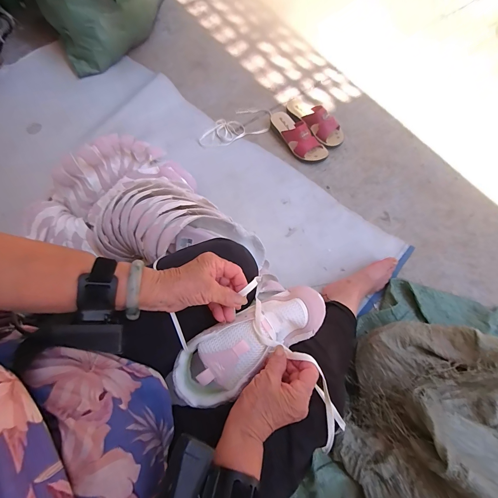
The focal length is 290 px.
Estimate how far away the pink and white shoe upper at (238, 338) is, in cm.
39.7
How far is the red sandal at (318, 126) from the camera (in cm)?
94.4
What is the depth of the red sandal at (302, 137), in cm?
91.8
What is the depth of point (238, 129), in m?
0.974
